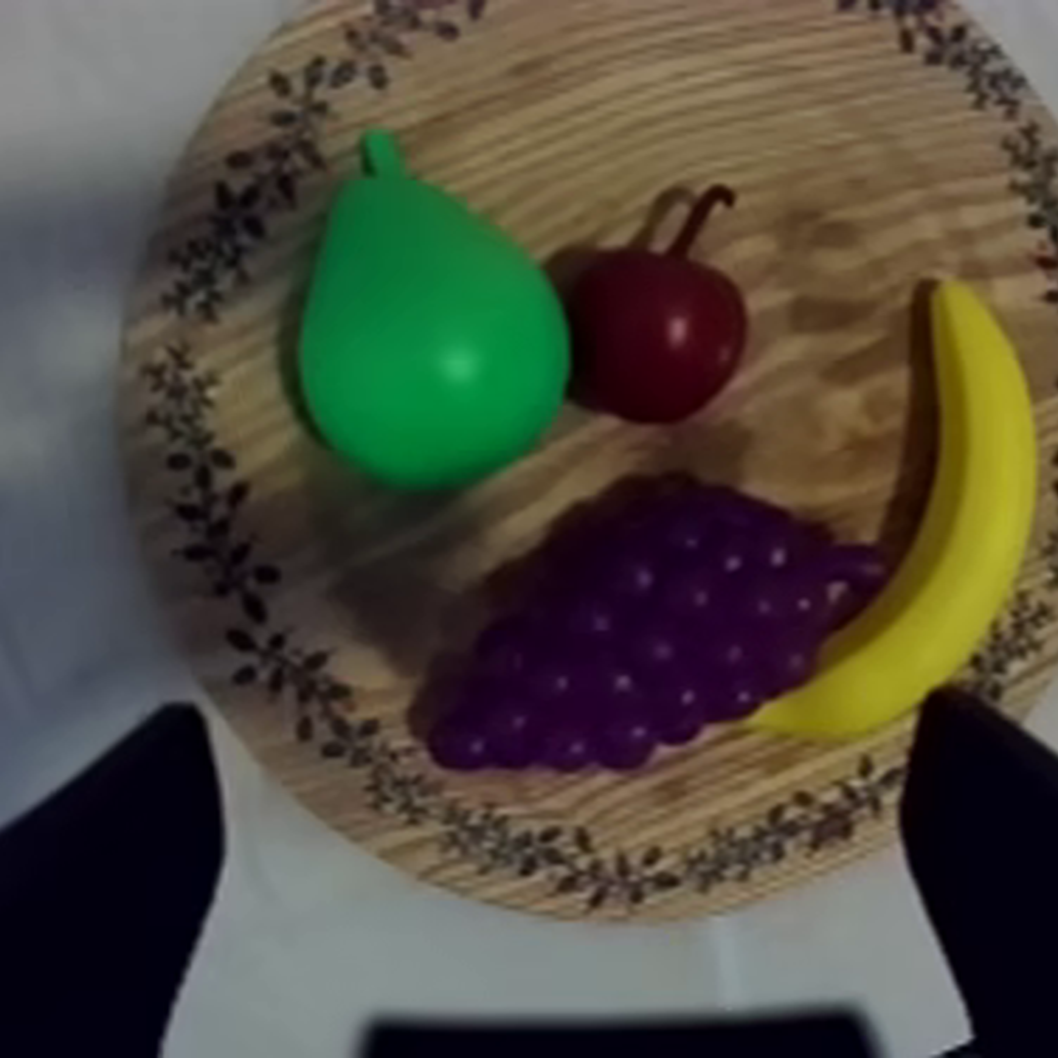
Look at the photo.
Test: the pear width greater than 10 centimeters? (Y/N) N
